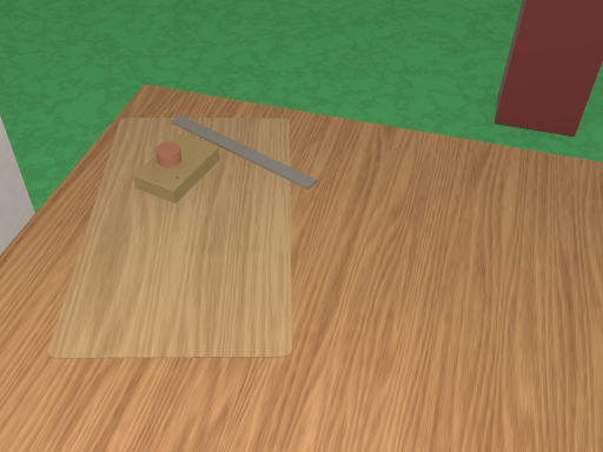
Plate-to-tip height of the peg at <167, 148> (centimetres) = 2.1 cm
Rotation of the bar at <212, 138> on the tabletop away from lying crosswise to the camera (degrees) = 36 deg
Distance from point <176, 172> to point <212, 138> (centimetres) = 12.2 cm
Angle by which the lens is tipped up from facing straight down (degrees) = 46 deg
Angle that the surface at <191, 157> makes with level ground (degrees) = 0 deg
